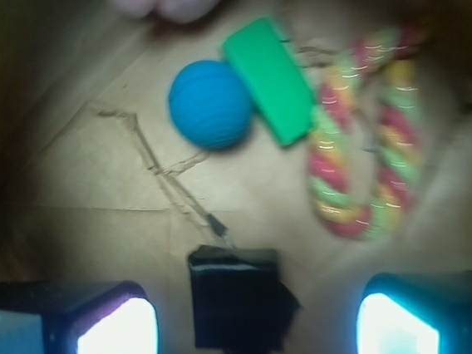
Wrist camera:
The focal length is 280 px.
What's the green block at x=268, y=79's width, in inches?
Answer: Roughly 1.1in.
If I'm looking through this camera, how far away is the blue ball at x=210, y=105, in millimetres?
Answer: Depth: 126mm.
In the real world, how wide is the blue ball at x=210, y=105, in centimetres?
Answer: Best guess: 3.9cm.
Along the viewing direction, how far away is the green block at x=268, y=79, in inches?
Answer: Somewhere near 5.5in.
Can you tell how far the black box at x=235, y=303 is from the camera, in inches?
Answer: It's 5.4in away.
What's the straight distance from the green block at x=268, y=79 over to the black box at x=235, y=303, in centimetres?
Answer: Estimated: 11.5cm.
